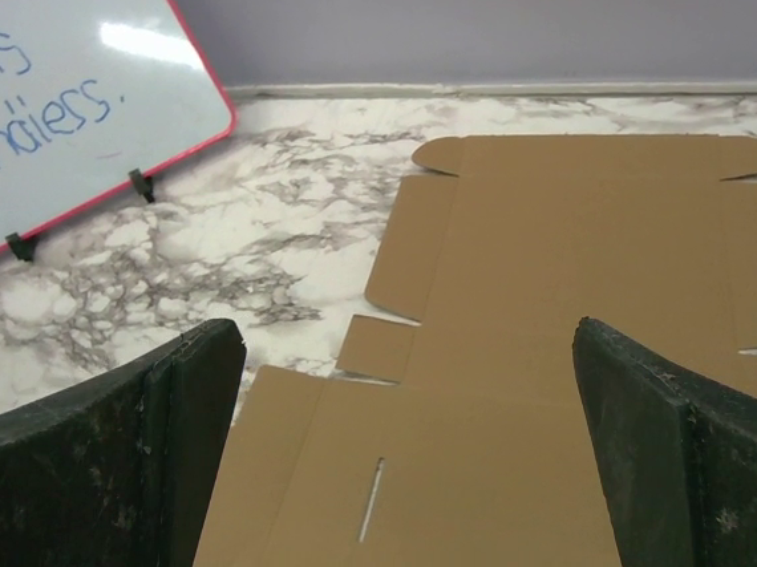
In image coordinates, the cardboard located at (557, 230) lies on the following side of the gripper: right.
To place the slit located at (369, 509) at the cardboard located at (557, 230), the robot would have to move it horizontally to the right in the image.
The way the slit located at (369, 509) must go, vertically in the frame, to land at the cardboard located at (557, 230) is up.
